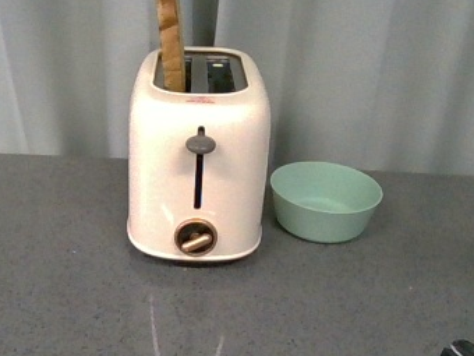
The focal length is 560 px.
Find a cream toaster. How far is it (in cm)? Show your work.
Position in the image: (198, 141)
Endpoints: (128, 153), (266, 156)
Size in pixels = sqrt((266 - 128)**2 + (156 - 153)**2) = 138 px
Real size ~ 12.5 cm
Distance from the camera = focal length * real size / size in pixels = 560 * 12.5 / 138 = 50.7 cm
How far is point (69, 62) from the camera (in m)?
0.73
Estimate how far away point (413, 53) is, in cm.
68.3
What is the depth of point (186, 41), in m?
0.68
